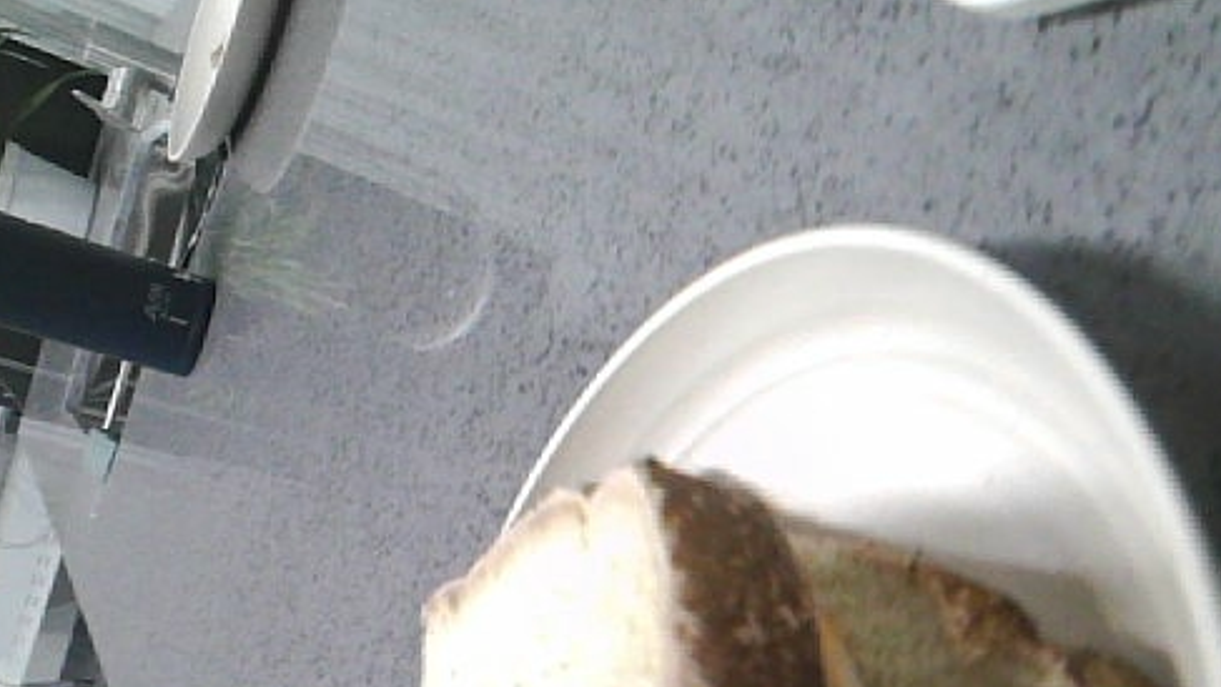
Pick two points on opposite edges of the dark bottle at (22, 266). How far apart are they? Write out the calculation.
True span ≈ 6.6 cm
Endpoints: (4, 325), (36, 225)
Apparent span = √((36 − 4)² + (325 − 225)²) = 105 px
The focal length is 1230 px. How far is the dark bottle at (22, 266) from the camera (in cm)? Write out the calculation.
Distance from the camera = focal length × true span ÷ apparent span = 1230 × 6.6 ÷ 105 = 77.3 cm
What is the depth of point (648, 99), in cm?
33.5
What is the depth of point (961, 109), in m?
0.223
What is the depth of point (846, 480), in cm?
21.9
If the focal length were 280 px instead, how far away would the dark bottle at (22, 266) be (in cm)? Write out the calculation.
Distance from the camera = focal length × true span ÷ apparent span = 280 × 6.6 ÷ 105 = 17.6 cm
